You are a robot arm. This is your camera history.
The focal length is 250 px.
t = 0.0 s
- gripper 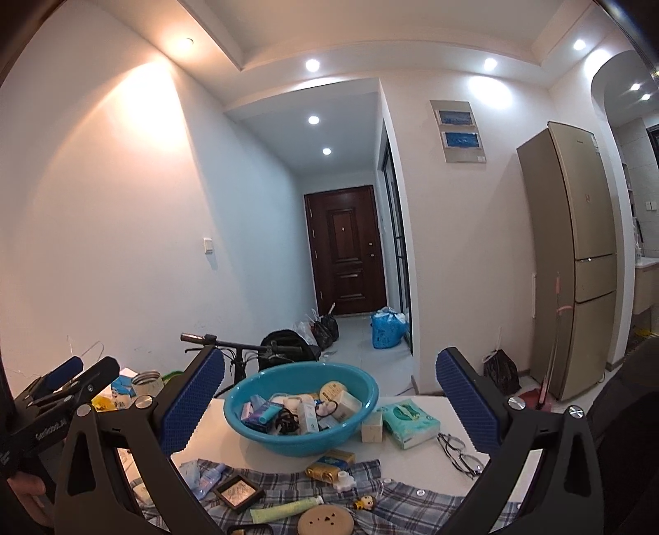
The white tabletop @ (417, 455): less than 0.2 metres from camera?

no

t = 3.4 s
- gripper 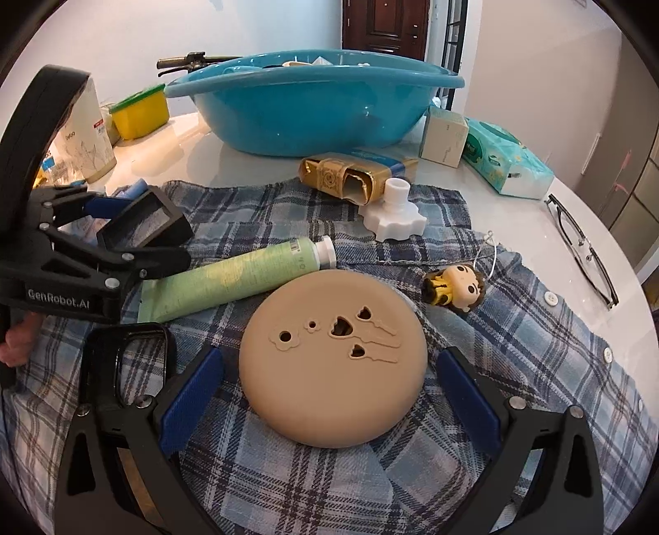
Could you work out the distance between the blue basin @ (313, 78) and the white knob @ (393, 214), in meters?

0.1 metres

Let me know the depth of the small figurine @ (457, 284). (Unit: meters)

0.1 metres

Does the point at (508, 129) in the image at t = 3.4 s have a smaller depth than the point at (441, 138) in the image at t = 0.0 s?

yes

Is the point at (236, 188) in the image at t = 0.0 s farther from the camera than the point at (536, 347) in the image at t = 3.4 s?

yes

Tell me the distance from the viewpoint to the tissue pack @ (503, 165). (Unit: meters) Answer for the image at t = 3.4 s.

0.2 metres

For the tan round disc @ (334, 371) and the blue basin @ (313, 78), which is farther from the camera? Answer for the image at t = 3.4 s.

the blue basin

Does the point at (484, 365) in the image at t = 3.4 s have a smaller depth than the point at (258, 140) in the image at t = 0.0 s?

yes

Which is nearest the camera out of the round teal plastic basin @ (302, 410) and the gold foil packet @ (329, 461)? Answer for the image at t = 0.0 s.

the gold foil packet

